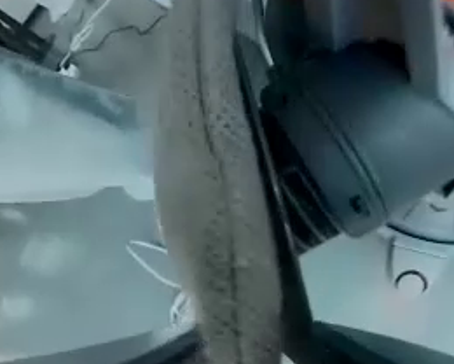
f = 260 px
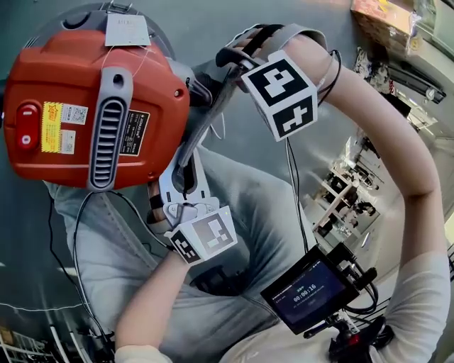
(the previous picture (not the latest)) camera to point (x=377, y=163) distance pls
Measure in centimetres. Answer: About 5.9 cm
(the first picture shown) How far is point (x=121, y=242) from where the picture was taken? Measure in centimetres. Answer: About 60.4 cm
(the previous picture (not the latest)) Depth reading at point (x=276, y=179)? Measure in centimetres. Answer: About 7.8 cm
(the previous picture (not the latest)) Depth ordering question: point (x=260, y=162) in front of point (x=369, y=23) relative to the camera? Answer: No
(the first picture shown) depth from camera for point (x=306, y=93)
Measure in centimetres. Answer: About 6.6 cm
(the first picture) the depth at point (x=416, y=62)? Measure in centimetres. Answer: About 4.7 cm
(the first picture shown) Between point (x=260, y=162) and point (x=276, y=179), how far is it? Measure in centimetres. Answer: About 0.7 cm
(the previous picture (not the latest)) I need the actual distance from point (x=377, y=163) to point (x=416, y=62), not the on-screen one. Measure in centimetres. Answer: About 2.6 cm
